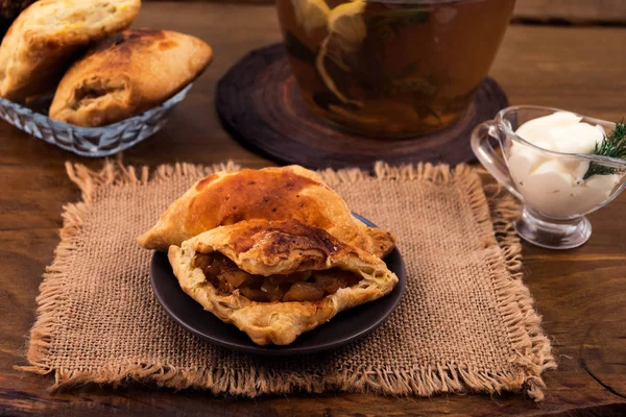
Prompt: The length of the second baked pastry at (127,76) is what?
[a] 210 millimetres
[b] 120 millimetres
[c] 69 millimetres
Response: b

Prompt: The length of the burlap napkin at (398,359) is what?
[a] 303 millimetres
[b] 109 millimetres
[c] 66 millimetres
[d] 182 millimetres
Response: a

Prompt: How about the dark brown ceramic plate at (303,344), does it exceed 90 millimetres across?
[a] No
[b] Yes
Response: b

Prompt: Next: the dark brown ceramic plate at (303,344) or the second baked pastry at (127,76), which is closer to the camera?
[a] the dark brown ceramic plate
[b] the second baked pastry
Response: a

